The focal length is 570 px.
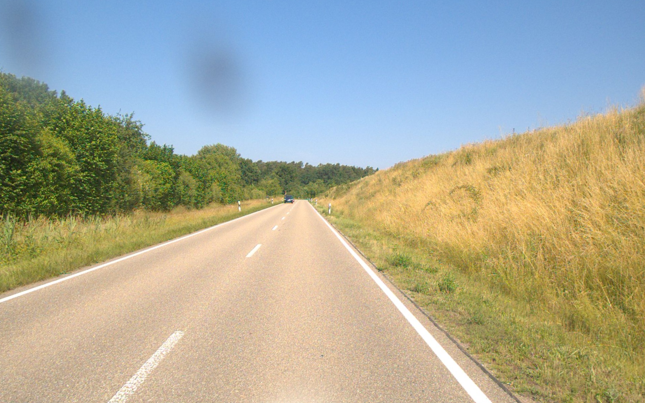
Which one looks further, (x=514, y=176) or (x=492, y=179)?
(x=492, y=179)

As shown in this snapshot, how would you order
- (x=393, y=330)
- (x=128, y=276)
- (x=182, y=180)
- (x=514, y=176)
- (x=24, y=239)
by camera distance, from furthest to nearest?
1. (x=182, y=180)
2. (x=514, y=176)
3. (x=24, y=239)
4. (x=128, y=276)
5. (x=393, y=330)

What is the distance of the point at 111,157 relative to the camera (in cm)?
3416

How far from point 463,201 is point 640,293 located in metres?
11.8

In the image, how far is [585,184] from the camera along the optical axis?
1316cm

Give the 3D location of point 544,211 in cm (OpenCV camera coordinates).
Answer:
(484, 20, 1253)

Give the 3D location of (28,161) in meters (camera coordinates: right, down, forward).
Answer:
(-12.99, -1.67, 25.38)

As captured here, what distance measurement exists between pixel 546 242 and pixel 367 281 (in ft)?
11.9

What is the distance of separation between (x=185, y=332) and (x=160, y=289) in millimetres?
2989

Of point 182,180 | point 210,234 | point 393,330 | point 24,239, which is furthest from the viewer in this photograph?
point 182,180

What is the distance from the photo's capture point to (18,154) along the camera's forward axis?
81.5ft

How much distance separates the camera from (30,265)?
11665 millimetres

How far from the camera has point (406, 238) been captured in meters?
20.4

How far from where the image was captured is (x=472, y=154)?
34.0m

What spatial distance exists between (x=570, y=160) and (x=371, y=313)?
37.7 feet

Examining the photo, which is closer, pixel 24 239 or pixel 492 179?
pixel 24 239

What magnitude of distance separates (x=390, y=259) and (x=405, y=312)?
5.87 metres

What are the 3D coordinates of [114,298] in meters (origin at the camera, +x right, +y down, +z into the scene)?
(-3.03, 1.35, 8.37)

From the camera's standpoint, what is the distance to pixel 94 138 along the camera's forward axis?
32.9 metres

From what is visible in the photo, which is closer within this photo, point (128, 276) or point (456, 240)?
point (128, 276)

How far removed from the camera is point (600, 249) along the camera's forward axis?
8947mm

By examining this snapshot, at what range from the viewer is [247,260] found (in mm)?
13512

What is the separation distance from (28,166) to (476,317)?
2423 centimetres
